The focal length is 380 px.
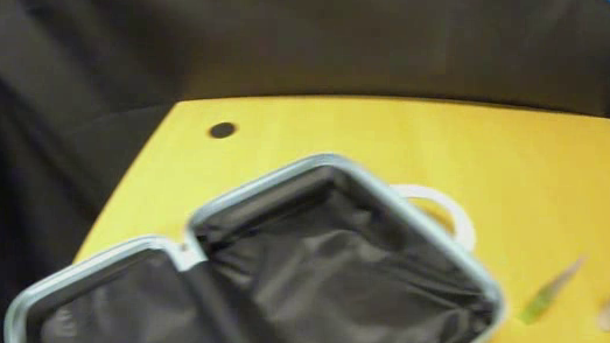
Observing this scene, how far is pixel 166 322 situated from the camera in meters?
0.347

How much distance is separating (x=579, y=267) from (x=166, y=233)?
1.942 feet

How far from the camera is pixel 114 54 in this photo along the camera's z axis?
644 millimetres

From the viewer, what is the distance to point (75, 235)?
0.842 m

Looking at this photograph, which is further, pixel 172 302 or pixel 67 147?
pixel 67 147

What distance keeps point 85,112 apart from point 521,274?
2.877ft

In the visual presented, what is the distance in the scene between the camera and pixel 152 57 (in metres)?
0.657

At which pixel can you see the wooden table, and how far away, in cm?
(577,169), 56.4 cm

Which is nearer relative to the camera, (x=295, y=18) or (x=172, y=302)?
(x=172, y=302)

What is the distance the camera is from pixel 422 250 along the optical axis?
38.8cm

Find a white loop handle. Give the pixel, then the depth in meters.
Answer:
(441, 202), 0.443 meters

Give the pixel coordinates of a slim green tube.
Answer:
[549,292]

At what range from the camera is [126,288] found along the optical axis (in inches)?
15.08

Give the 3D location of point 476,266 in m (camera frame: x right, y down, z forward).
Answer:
(0.173, 0.103, 0.333)

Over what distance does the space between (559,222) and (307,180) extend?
389 millimetres

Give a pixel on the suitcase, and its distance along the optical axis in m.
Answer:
(344, 284), 0.397 m

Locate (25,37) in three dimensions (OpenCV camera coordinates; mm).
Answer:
(-583, -352, 582)

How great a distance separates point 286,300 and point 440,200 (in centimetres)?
23.5

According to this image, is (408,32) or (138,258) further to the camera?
(408,32)

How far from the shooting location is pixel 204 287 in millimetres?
346

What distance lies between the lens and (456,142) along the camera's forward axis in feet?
2.068
